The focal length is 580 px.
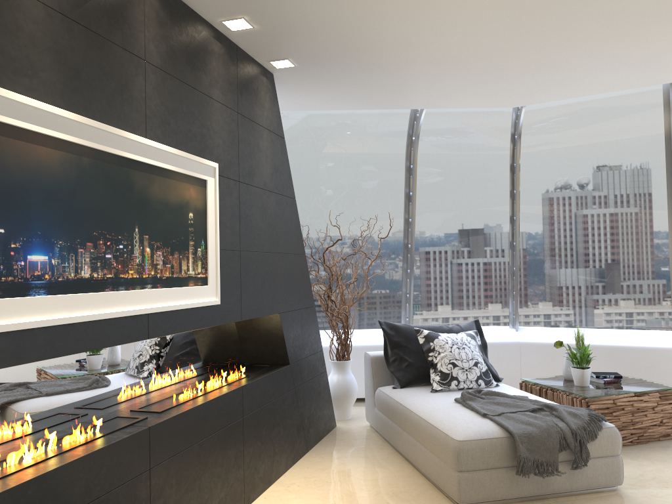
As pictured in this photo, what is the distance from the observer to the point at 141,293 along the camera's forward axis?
2.63 meters

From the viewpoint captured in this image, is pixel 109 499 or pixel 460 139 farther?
pixel 460 139

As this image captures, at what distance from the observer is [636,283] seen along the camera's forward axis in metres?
6.22

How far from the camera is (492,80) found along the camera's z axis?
450 centimetres

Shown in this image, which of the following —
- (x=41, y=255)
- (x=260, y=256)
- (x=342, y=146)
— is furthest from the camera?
(x=342, y=146)

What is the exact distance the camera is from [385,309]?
688 cm

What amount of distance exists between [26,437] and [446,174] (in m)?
5.16

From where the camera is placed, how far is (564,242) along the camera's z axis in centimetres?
646

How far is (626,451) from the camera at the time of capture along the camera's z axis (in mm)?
4527

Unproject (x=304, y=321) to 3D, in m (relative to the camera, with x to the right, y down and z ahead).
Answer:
(-0.25, 0.56, 4.71)

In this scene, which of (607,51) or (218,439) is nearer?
(218,439)

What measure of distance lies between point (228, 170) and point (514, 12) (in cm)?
188

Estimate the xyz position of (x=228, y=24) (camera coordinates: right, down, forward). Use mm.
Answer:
(-627, -1320, 3379)

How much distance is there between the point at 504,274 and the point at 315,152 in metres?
2.63

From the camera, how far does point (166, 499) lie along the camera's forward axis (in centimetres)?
279

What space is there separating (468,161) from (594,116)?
1.34 m

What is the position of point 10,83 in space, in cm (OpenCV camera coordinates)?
(-111, -58, 199)

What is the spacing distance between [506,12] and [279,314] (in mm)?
2451

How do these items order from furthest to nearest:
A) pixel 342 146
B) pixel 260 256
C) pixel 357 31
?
pixel 342 146 > pixel 260 256 > pixel 357 31

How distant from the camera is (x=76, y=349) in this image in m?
2.25

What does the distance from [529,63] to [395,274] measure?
3.15 metres

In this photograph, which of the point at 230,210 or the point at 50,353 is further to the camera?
the point at 230,210

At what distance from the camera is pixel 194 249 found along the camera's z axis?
3.10 metres
